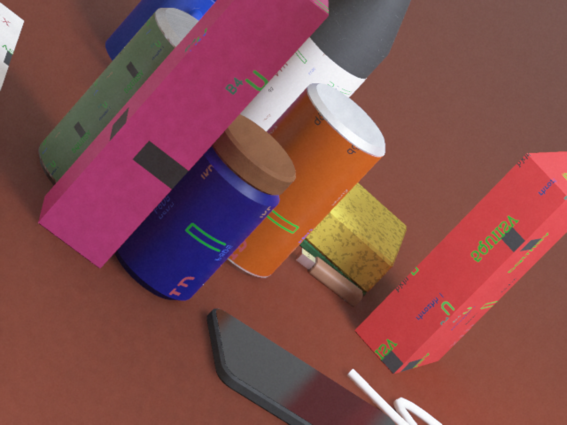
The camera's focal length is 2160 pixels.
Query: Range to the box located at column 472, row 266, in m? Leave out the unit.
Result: 1.43
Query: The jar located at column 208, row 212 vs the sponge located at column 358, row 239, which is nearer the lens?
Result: jar
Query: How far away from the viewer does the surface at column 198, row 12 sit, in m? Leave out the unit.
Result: 1.50
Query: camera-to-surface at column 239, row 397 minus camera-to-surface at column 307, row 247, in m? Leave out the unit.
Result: -0.26
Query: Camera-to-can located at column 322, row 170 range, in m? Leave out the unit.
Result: 1.37
